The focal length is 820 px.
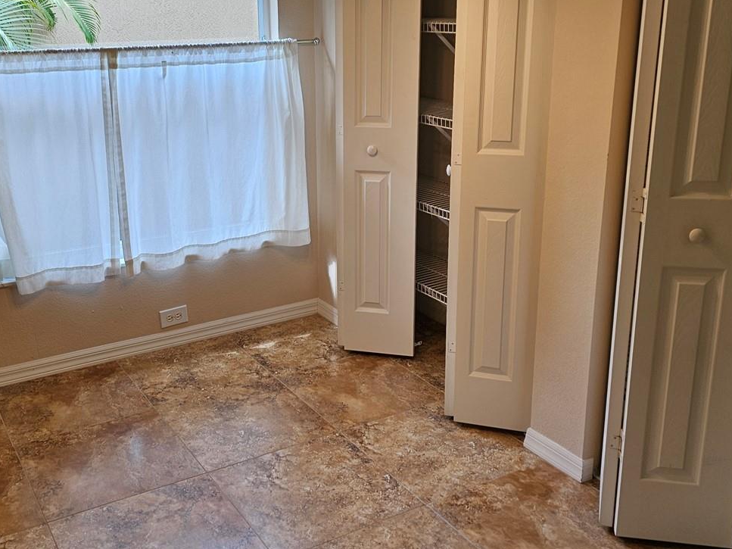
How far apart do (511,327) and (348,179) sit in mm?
1002

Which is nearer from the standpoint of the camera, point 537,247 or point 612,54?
point 612,54

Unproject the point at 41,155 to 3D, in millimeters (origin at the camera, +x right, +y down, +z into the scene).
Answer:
(-1336, -488, 3271)

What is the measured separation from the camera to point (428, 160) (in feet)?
12.9

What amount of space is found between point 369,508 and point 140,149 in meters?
1.82

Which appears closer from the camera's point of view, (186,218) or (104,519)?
(104,519)

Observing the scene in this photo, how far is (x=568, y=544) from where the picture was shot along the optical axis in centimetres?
254

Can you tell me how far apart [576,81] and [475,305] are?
926 mm

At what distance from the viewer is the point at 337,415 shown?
3.27 metres

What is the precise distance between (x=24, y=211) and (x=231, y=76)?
1077mm

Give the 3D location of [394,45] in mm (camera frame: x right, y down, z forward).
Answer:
(112, -929, 3261)

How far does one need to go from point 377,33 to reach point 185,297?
154 centimetres

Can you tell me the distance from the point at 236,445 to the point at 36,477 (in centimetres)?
70

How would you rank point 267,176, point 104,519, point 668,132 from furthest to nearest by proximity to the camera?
point 267,176
point 104,519
point 668,132

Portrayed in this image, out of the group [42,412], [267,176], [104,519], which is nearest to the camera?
[104,519]

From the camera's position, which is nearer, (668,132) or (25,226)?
(668,132)

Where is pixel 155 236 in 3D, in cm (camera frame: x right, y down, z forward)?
(-95, -17, 365)

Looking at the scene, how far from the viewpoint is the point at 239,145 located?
373cm

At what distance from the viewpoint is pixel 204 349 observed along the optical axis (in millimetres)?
3868

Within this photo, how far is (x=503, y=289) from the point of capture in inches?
118

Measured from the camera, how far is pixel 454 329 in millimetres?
3137

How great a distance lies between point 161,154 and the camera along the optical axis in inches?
140

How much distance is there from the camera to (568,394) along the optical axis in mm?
2831
